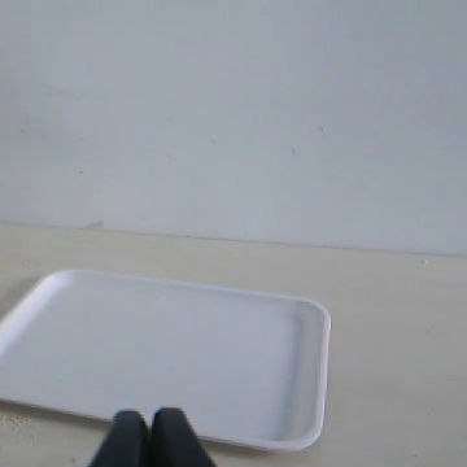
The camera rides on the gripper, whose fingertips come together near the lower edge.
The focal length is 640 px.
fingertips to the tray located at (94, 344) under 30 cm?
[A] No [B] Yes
[A]
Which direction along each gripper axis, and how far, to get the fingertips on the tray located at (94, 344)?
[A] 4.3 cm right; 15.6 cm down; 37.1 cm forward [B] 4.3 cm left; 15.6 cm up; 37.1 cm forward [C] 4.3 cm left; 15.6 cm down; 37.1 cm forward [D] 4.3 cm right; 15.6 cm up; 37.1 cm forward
[C]
